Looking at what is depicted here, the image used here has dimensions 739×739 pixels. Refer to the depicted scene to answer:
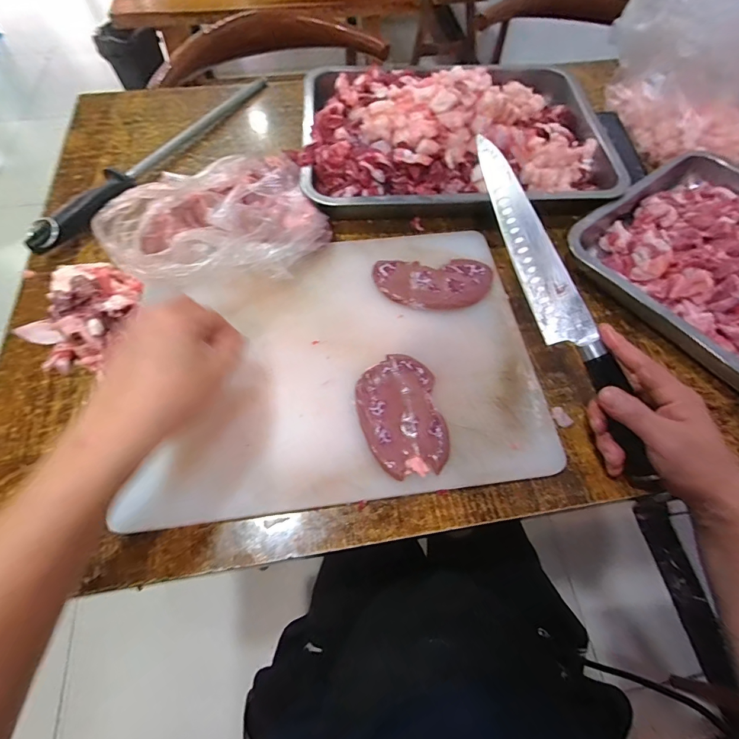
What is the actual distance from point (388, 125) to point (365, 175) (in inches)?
2.46

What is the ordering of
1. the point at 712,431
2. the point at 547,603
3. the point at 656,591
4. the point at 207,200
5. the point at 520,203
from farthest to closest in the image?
the point at 656,591
the point at 547,603
the point at 207,200
the point at 520,203
the point at 712,431

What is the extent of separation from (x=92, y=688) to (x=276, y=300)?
107.1cm

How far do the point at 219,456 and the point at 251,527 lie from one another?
0.224ft

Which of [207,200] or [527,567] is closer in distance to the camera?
[207,200]

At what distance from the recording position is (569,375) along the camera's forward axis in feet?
1.294

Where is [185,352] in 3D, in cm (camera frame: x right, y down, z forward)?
(-12.1, -1.1, 25.6)

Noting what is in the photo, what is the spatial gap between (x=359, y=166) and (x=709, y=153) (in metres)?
0.461

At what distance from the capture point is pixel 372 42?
0.768 meters

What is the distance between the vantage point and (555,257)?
0.347m

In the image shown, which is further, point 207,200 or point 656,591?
point 656,591

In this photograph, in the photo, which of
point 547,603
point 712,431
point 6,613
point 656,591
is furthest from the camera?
point 656,591

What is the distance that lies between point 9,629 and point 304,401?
23.0 centimetres

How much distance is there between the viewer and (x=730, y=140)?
498 millimetres

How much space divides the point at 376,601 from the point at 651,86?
2.551ft

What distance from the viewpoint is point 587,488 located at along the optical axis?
34.4cm

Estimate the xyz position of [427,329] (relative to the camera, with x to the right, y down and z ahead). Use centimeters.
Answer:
(6.0, -4.1, 40.1)

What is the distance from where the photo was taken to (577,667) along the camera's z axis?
48.0cm

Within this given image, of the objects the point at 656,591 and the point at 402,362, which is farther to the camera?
the point at 656,591

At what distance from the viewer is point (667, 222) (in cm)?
45.8

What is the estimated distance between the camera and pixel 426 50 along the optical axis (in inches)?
71.22

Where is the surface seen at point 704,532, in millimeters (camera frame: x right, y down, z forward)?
(272, 132, 315)

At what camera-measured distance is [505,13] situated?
32.42 inches
